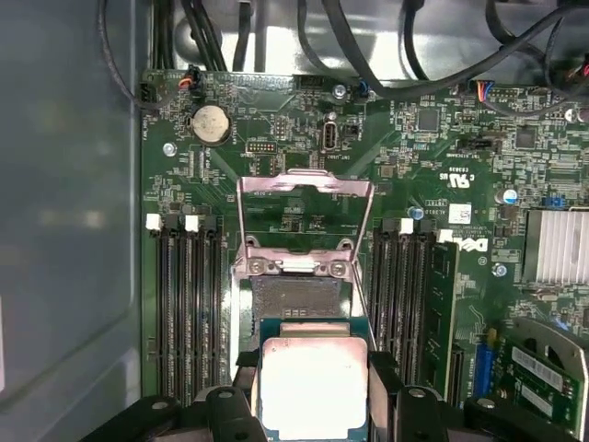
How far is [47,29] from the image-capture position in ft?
0.410

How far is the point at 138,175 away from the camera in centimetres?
20.6

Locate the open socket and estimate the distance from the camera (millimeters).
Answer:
(299, 296), 212 millimeters

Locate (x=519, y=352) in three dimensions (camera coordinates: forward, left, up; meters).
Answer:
(0.187, -0.117, -0.066)

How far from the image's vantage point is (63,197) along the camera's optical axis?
139mm

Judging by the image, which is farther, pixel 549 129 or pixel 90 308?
pixel 549 129

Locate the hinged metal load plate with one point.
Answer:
[306, 184]

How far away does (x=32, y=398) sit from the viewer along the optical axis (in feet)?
0.415

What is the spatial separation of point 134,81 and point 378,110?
136mm

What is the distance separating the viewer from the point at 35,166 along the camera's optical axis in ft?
0.400

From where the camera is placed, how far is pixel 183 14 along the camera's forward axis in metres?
0.215

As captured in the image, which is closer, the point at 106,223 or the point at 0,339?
the point at 0,339

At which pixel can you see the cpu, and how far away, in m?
(313,385), 0.140 m

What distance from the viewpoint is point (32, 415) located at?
0.417 feet

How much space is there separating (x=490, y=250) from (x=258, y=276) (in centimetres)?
13.9

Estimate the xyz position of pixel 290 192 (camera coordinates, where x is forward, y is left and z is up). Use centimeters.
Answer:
(21.0, 0.2, 1.9)

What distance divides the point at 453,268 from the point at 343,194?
0.071 meters

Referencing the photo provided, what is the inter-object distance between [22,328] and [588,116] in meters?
0.295

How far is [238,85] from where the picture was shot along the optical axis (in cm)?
20.5

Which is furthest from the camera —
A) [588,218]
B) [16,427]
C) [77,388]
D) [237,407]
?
[588,218]
